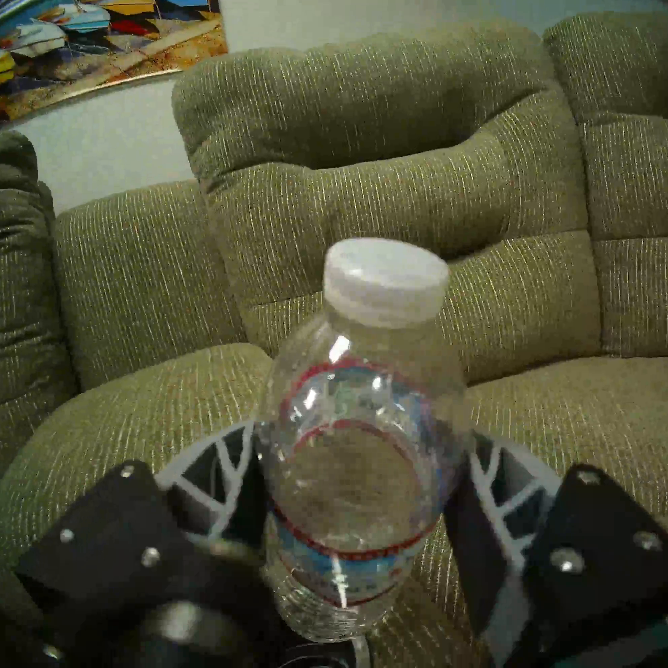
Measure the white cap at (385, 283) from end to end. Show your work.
True size ≈ 2.8 cm
Edges: (324, 278), (446, 288)
Apparent size = √((446 - 324)² + (288 - 278)²) = 122 px
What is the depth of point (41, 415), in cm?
39.0
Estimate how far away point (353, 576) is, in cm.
8.8
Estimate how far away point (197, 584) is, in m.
0.046
